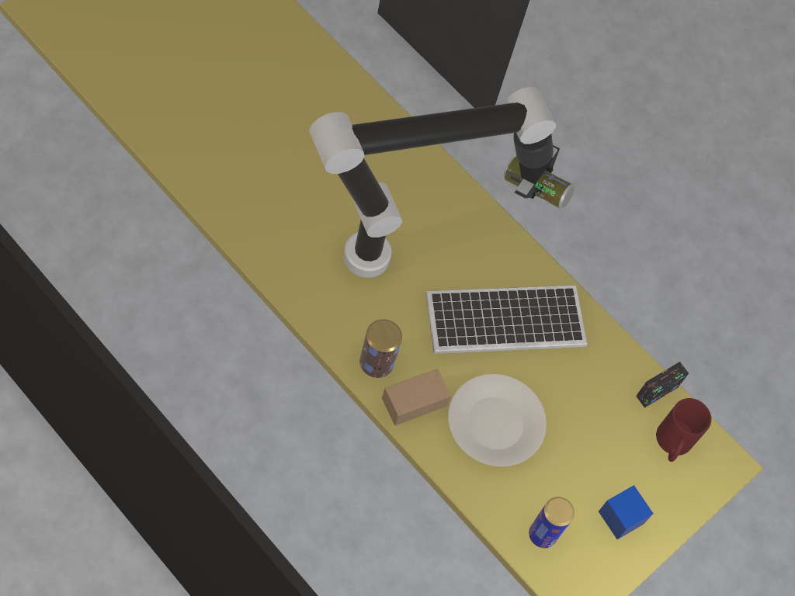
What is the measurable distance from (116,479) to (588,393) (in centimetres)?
100.5

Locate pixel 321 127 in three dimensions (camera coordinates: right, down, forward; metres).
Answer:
(-0.124, -0.278, 2.273)

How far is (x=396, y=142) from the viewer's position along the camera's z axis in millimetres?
2325

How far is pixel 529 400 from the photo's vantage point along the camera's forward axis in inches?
102.71

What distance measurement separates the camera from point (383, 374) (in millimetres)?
2593

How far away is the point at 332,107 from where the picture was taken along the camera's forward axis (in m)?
2.875

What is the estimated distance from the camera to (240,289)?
3383mm

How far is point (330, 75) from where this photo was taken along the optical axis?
2.912 m

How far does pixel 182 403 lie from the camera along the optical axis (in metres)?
3.227

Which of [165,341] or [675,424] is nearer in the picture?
[675,424]

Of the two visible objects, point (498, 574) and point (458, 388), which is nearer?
point (458, 388)

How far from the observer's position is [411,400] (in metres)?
2.541

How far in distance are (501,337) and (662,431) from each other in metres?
0.348

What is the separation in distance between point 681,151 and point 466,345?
4.455 ft

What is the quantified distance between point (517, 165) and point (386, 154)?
0.955ft

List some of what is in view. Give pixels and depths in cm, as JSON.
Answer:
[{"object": "can", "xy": [551, 522], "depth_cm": 238.1}, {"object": "plate", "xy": [497, 420], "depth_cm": 259.5}]

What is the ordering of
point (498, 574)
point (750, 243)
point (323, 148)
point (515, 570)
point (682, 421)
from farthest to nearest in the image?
point (750, 243)
point (498, 574)
point (682, 421)
point (515, 570)
point (323, 148)

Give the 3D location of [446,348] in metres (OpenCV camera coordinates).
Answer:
(0.094, 0.096, 2.638)
